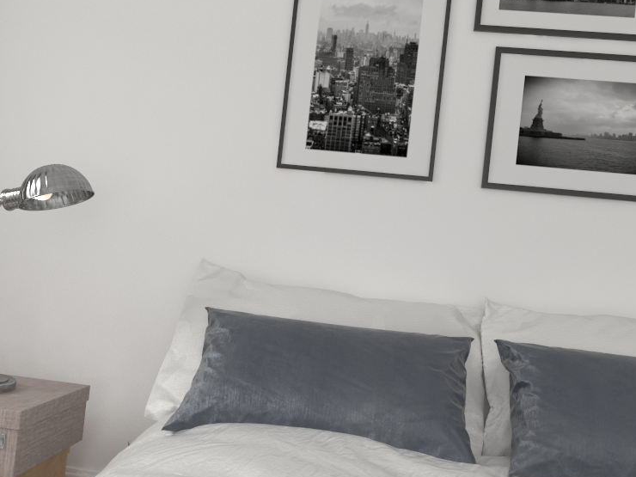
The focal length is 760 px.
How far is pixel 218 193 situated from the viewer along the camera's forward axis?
2.72 m

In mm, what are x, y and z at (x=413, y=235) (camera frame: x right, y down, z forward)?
(331, -8, 2668)

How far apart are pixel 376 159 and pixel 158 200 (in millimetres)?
792

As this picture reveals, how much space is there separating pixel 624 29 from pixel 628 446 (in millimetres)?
1442

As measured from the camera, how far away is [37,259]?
9.05 feet

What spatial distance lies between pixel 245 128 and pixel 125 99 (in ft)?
1.50

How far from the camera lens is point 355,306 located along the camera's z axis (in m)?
2.41

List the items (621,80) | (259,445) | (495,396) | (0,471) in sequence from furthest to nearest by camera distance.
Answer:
(621,80)
(495,396)
(0,471)
(259,445)

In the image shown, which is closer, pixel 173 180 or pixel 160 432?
pixel 160 432

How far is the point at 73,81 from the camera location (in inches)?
110

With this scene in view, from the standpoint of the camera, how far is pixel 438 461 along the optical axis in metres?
1.90

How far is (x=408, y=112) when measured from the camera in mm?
2683

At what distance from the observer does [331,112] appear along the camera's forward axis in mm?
2701

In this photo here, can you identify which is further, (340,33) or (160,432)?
(340,33)

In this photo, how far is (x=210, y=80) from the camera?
2.75 meters

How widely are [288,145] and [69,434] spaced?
1222 millimetres

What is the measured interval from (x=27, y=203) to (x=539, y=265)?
168 cm

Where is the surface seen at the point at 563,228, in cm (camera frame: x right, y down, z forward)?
(83, -3, 263)

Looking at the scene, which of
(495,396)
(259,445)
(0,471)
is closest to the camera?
(259,445)

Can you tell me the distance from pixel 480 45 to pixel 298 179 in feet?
2.55

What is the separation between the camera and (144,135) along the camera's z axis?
9.04 ft

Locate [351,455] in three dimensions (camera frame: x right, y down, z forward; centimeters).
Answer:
(8, 52, 183)

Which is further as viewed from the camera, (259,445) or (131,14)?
(131,14)
